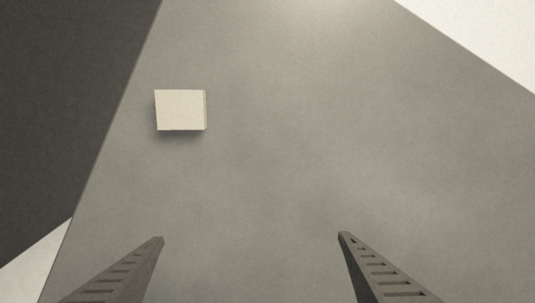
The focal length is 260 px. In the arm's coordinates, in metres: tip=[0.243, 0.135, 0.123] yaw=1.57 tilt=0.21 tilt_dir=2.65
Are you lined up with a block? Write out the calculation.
Block: at (180, 109)
Going straight down, the gripper lands at: (246, 183)
Gap right in the picture: about -0.047 m
Gap up in the picture: about 0.068 m
Picture right, in the arm's axes = (cos(yaw), sin(yaw)) = (cos(1.57), sin(1.57)) = (0.001, 1.000)
Picture up, in the arm's axes = (-sin(yaw), cos(yaw)) = (-1.000, 0.001)
Move = gap right * picture right + gap up * picture up = -0.047 * (0.001, 1.000) + 0.068 * (-1.000, 0.001) = (-0.068, -0.047) m
Goal = tip + move = (0.243, 0.135) + (-0.068, -0.047) = (0.175, 0.088) m
Length of the move = sqrt((-0.068)^2 + (-0.047)^2) = 0.083 m
Lined up (within 0.02 m)? 0.083 >= 0.02, so no
